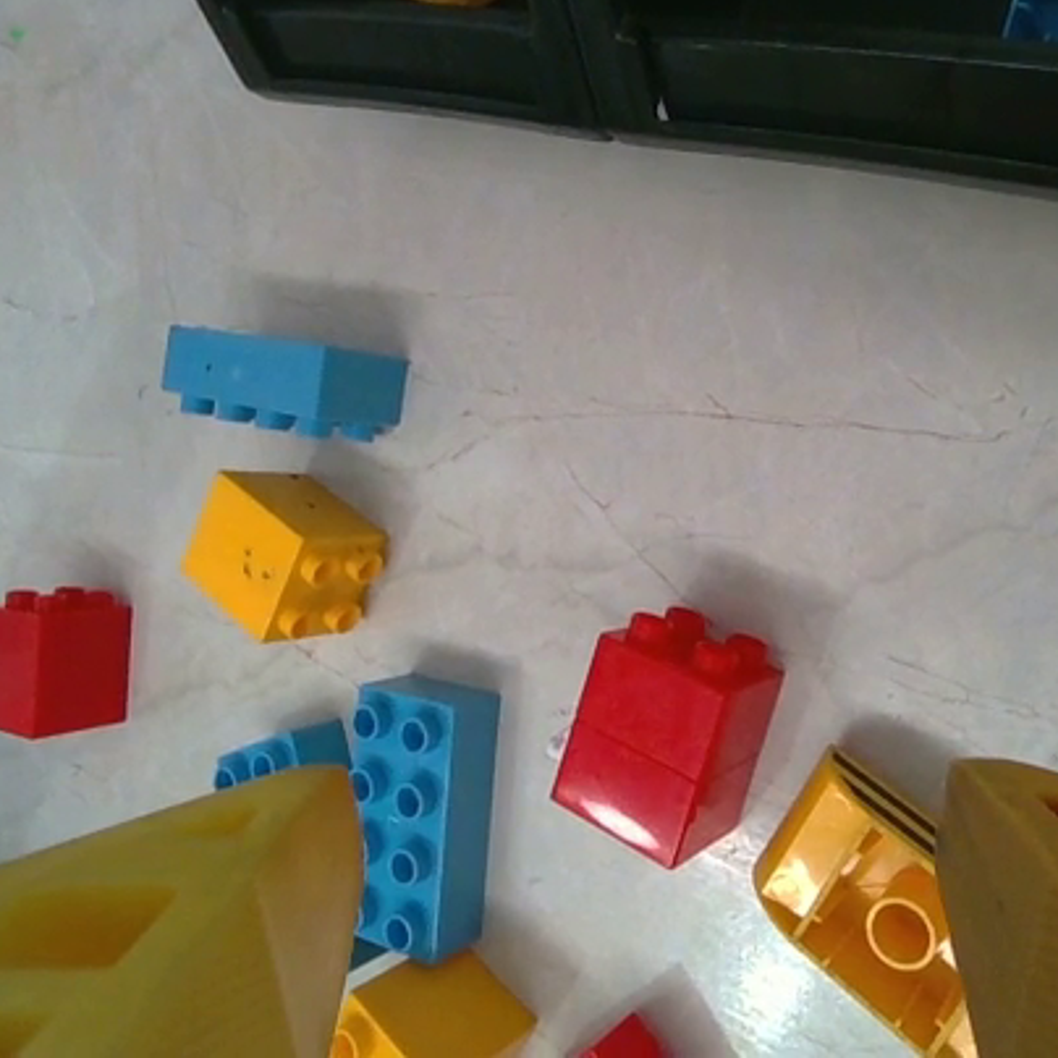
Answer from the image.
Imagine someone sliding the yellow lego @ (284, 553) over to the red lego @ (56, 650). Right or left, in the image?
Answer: left
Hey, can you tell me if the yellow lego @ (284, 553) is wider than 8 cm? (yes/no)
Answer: no
